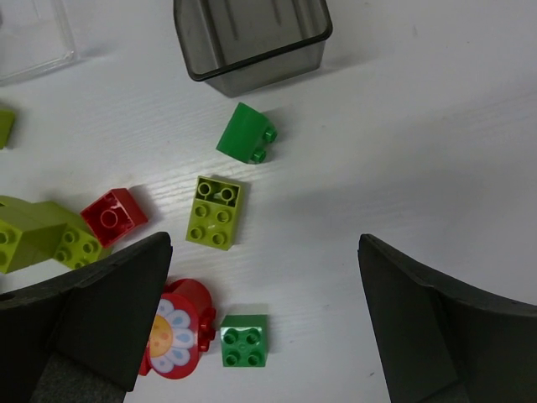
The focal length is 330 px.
1. How far are the pincers' tips from the green brick near (243, 332) in cm?
11.6cm.
2. I want to know the distance between the gripper fingertips and the long dark green lego near (247, 136). I need it in cm.
7.7cm.
3. For alignment with the red square near (116, 213), would you move the gripper left or right?
Left.
4. Determine the axial distance between the fingertips and the red square near (116, 213). I need it in cm.
6.0cm.
